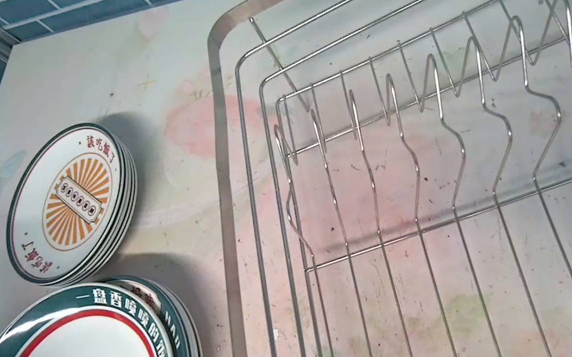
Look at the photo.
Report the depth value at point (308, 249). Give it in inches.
14.3 in, roughly.
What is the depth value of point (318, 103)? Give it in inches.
I'd estimate 16.5 in.
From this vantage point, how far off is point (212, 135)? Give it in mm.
Estimated at 475 mm.
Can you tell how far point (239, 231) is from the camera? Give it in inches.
The depth is 16.0 in.
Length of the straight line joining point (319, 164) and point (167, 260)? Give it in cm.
Around 19.5 cm, point to point.
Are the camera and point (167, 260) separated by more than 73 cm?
No.
